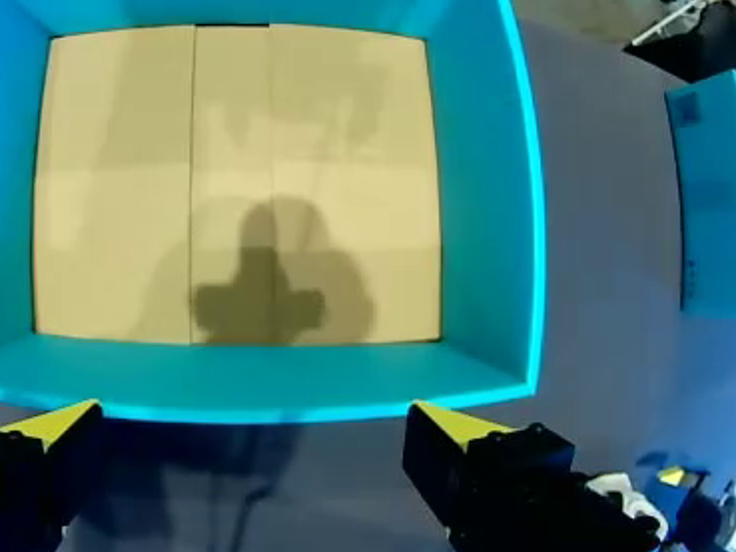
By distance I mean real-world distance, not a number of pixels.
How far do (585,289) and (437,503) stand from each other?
40.6 centimetres

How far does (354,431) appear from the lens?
36.4 centimetres

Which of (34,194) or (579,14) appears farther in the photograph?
(579,14)

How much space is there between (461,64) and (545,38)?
199 millimetres

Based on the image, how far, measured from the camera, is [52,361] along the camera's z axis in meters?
0.22

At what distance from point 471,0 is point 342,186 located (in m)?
0.19

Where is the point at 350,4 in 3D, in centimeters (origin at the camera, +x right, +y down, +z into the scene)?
(-0.2, -22.1, 29.8)

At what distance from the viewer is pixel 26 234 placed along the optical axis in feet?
0.87

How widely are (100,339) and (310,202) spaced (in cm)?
21.0

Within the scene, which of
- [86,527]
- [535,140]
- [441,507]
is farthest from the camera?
[86,527]

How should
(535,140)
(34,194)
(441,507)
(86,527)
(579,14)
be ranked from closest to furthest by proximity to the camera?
(441,507) → (535,140) → (34,194) → (86,527) → (579,14)

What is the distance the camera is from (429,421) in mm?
96

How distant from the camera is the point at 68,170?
0.28 metres

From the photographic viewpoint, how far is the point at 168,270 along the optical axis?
1.015 ft

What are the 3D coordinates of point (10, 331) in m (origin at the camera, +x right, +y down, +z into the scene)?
(-0.272, 0.050, 0.240)

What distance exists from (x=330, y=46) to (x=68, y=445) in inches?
14.09

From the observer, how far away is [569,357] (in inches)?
16.74

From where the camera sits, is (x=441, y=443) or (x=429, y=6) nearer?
(x=441, y=443)

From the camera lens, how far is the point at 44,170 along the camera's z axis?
27.3 centimetres

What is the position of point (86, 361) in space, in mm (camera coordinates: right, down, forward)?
(-187, 63, 237)

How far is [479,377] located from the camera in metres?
0.26

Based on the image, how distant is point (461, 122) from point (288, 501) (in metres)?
0.36

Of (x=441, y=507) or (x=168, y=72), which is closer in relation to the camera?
(x=441, y=507)
